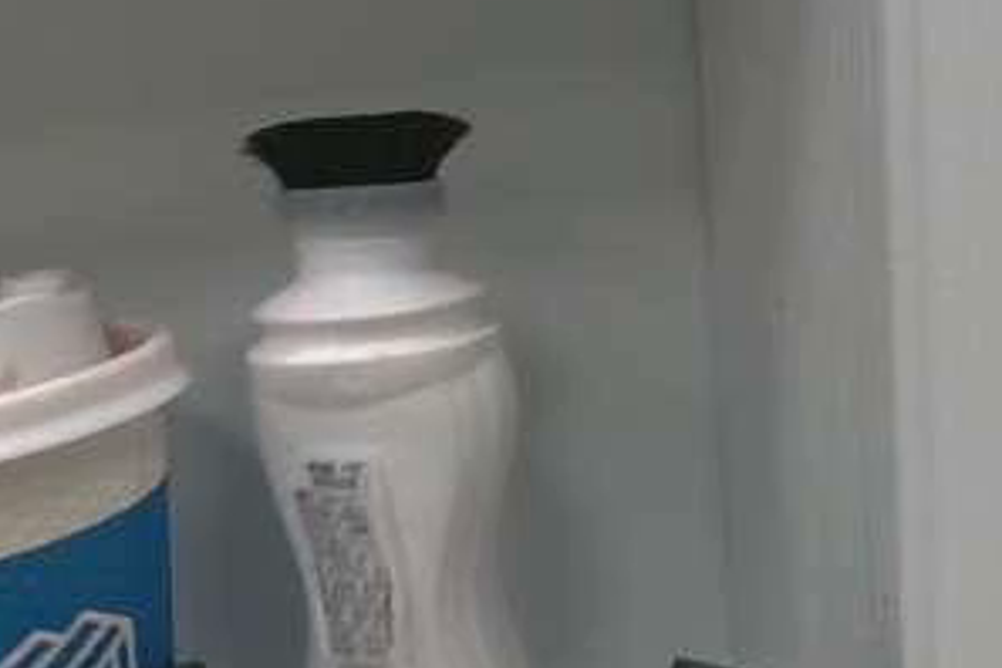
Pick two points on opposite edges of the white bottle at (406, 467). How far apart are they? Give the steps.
True size ≈ 3.9 cm
Edge pixels: (273, 486), (513, 452)
Size in pixels = √((513 - 273)² + (486 - 452)²) = 242 px
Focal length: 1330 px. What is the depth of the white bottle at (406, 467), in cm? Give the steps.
Depth = focal length × true size / size in pixels = 1330 × 3.9 / 242 = 21.4 cm
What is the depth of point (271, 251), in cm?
26.2
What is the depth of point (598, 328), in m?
0.264
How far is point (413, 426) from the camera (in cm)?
20.4
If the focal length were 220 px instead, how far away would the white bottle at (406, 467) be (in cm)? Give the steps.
Depth = focal length × true size / size in pixels = 220 × 3.9 / 242 = 3.5 cm
